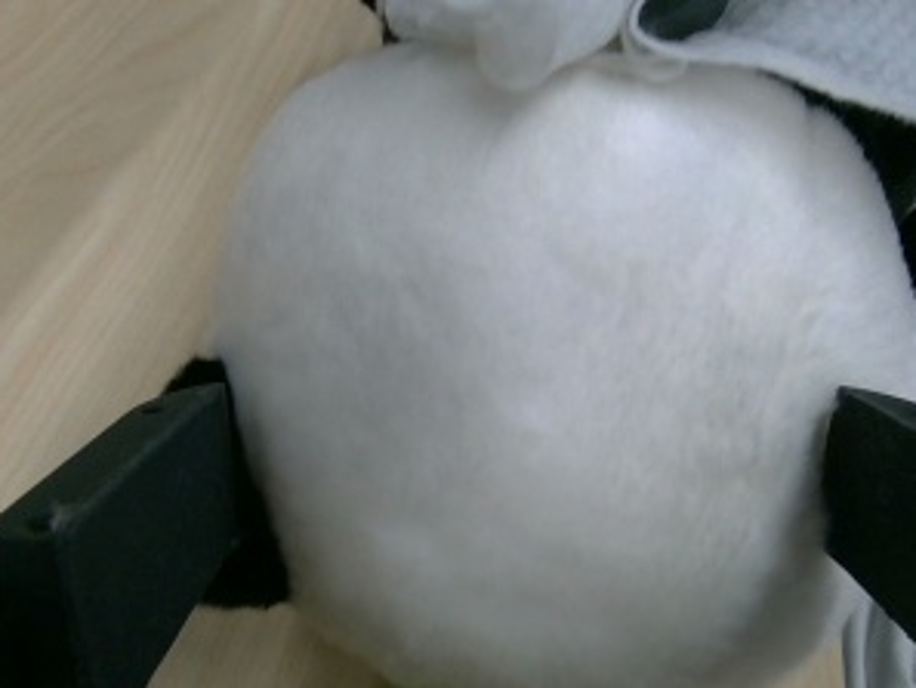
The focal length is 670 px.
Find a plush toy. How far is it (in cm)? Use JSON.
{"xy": [553, 402], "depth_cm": 7.3}
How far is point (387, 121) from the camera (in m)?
0.091
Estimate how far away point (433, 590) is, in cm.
7.8
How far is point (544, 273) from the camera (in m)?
0.083
